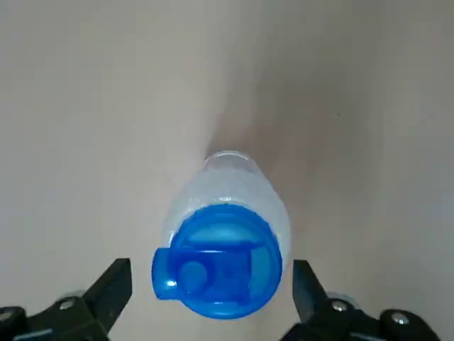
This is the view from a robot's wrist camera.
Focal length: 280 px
How far is the blue cap at column 217, row 268 displaced sideways from the gripper fingers? Answer: 0.3 cm to the right
